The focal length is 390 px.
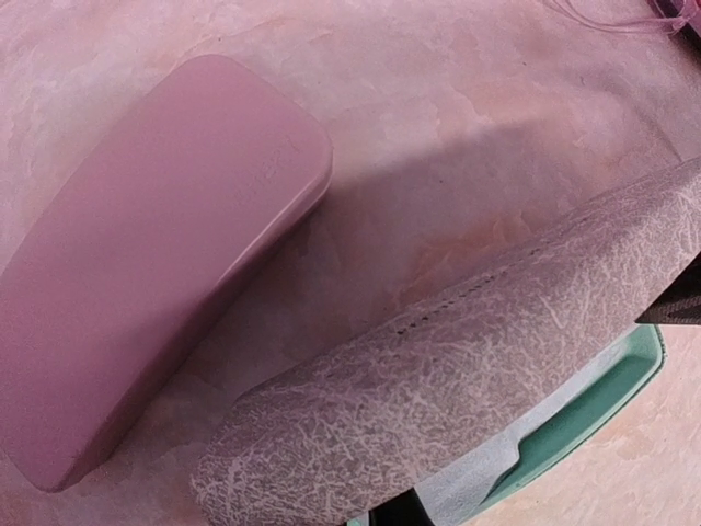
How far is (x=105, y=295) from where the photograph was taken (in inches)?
3.97

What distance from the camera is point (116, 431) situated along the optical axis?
108 millimetres

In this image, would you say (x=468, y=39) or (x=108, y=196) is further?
(x=468, y=39)

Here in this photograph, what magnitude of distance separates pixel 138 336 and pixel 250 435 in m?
0.059

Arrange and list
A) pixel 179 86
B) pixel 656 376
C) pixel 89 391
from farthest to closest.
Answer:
pixel 656 376 → pixel 179 86 → pixel 89 391

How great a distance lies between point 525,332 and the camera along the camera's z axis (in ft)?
0.193

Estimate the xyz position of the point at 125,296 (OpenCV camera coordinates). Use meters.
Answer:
(-0.067, 0.010, 0.102)

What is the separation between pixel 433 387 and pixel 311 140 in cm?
8.6

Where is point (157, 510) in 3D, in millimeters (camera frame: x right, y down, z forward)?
(-78, 99, 120)

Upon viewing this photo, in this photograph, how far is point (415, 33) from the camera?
163 millimetres

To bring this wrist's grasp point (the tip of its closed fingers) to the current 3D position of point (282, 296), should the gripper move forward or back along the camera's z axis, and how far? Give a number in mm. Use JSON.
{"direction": "forward", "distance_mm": 45}

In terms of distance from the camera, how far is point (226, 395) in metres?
0.131

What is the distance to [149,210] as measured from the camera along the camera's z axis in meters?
0.107

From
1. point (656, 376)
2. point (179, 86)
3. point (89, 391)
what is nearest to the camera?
point (89, 391)

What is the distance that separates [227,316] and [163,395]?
40 millimetres

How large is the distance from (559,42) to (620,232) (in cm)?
17.2

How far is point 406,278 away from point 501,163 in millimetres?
67

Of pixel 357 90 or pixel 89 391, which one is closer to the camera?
pixel 89 391

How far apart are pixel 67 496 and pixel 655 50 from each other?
43.3 centimetres

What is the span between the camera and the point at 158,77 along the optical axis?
148 mm

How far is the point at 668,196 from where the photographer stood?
6.9 cm

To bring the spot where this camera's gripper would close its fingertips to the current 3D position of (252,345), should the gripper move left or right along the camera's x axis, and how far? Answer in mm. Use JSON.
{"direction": "left", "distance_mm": 37}

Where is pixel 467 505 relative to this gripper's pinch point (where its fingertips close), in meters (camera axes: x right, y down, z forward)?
(0.041, 0.038, 0.025)

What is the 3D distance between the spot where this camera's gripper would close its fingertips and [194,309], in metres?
0.060

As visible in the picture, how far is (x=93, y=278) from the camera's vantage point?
101 millimetres

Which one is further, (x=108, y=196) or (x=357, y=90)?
(x=357, y=90)

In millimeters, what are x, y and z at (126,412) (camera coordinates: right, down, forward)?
(-74, 49, 106)
